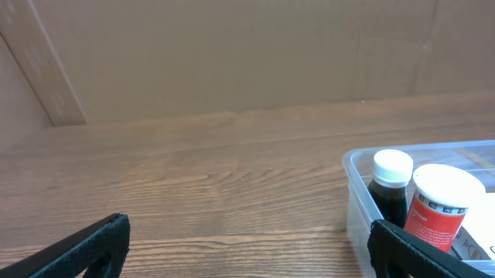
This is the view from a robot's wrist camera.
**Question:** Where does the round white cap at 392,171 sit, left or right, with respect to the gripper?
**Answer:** right

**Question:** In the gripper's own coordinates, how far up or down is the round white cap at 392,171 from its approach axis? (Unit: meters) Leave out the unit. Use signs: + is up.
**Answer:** -0.039

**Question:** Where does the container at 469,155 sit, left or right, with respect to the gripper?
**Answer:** right

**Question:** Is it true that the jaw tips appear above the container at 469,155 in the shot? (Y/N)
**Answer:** N.

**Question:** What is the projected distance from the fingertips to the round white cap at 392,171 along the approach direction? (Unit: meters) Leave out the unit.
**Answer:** 0.099

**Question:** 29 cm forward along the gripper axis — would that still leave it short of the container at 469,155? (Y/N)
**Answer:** N.

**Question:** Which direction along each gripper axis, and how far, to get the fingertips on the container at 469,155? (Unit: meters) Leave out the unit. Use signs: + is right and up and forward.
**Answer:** [0.224, -0.053, 0.148]

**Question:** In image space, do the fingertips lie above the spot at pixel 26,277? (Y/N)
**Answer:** Y.

